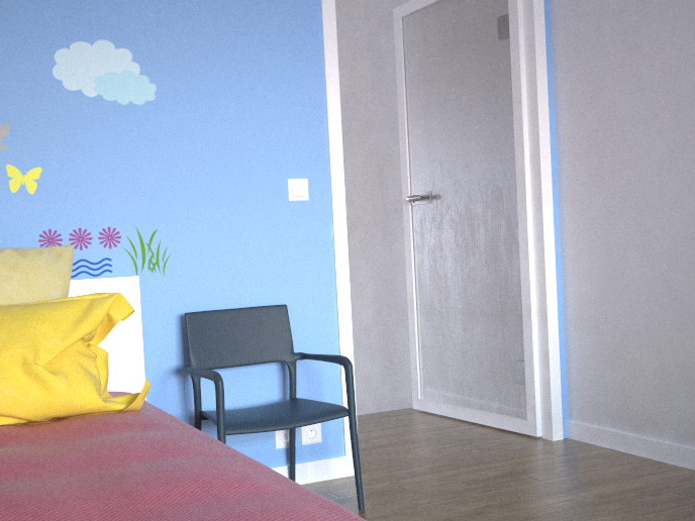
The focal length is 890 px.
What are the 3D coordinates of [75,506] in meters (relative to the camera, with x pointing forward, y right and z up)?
(1.46, -0.45, -0.41)

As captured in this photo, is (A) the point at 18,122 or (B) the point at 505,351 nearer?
(A) the point at 18,122

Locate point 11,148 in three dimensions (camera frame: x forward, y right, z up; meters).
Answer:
(2.85, -1.08, 0.36)

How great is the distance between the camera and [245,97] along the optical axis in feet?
10.5

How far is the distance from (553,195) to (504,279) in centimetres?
43

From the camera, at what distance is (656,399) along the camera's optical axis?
3405 millimetres

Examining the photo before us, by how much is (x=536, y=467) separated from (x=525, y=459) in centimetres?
13

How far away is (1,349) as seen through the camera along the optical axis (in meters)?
2.15

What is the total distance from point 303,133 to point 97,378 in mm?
1348

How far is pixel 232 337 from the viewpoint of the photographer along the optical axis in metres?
3.11

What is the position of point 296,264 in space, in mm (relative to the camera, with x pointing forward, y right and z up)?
(3294, -189, -13)

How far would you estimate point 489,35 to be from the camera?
4011mm

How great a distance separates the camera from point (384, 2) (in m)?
5.06

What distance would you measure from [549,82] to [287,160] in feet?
4.13

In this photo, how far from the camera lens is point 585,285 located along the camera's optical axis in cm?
372

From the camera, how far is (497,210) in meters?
4.02

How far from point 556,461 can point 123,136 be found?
201 cm

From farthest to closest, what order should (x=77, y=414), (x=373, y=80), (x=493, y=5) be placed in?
(x=373, y=80), (x=493, y=5), (x=77, y=414)

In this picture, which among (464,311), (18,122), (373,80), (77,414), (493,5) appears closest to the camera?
(77,414)

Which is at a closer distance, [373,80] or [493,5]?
[493,5]

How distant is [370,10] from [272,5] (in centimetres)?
206

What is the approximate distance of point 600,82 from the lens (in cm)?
359

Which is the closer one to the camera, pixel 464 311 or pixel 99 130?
pixel 99 130
